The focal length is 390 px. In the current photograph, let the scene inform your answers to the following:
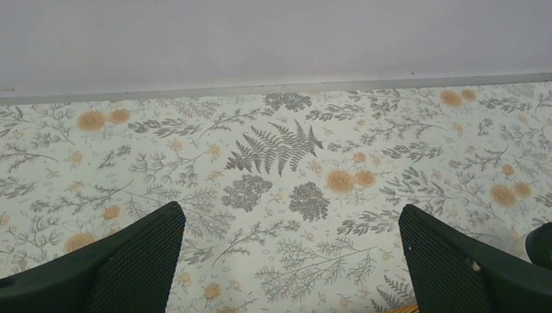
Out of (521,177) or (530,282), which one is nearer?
(530,282)

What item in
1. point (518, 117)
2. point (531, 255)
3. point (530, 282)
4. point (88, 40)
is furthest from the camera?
point (518, 117)

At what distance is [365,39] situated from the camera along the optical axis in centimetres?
62.3

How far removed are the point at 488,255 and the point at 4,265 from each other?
550mm

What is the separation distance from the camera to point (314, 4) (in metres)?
0.556

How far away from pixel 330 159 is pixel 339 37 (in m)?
0.196

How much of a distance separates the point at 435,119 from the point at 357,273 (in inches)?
12.66

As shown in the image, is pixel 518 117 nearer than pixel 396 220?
No

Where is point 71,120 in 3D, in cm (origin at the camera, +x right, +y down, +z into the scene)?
(-30.9, -5.4, 60.0)

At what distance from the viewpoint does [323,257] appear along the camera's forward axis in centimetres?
50.9

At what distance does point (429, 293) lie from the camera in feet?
0.375

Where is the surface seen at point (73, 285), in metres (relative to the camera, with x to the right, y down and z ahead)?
(-0.039, 0.025, 0.076)

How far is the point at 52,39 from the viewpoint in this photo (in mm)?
547

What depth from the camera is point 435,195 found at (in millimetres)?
576

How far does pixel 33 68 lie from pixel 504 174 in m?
0.748

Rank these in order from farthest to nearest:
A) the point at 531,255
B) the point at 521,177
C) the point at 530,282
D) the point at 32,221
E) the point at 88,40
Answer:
the point at 521,177 > the point at 88,40 > the point at 32,221 > the point at 531,255 > the point at 530,282

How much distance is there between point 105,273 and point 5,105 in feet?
2.115

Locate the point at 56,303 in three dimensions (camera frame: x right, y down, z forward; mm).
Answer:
(-39, 26, 70)

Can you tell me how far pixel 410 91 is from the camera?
0.692 metres

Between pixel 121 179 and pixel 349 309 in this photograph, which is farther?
pixel 121 179

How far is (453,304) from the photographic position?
0.318 feet

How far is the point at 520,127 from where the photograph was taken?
0.666 m

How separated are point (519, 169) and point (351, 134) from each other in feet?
0.943
